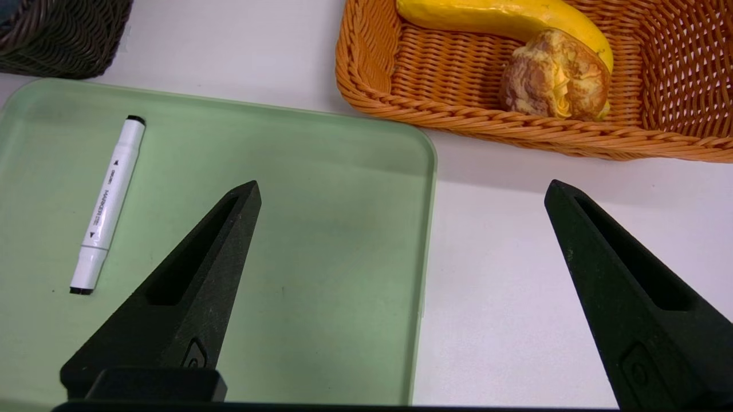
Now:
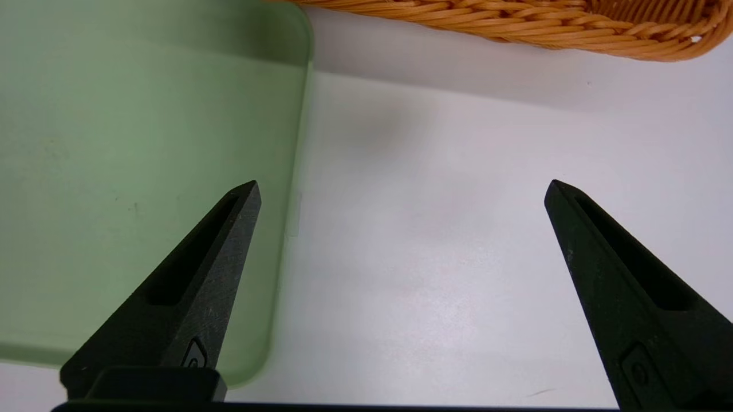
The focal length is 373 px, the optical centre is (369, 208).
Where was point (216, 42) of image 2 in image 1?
[355, 158]
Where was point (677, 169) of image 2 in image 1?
out of view
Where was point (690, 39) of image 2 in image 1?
out of view
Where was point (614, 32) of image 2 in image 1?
[690, 144]
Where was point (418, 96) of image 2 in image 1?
[517, 198]
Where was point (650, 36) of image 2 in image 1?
[714, 146]
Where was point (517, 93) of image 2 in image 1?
[597, 195]
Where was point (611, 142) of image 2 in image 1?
[687, 233]
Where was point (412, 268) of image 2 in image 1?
[528, 348]
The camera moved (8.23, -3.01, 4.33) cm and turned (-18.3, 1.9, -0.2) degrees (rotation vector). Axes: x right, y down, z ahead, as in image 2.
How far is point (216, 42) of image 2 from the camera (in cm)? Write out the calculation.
Match in image 1: (355, 158)
Lens distortion: small
Without the rotation = (355, 158) rotated by (18.3, -1.9, 0.2) degrees = (341, 26)
Shift in x = 341 − 216 = 125 px
Pixels from centre = 341 − 369 = -28 px
Depth = (focal length × move right − pixels from centre × move ahead) ÷ shift = (373 × 8.23 − (-28) × 4.33) ÷ 125 = (3069.79 − (-121.24)) ÷ 125 = 3191.03 ÷ 125 = 25.5 cm
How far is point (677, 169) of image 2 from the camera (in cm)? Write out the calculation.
Match in image 1: out of view, so can't triangulate
Depth ≈ 27.2 cm
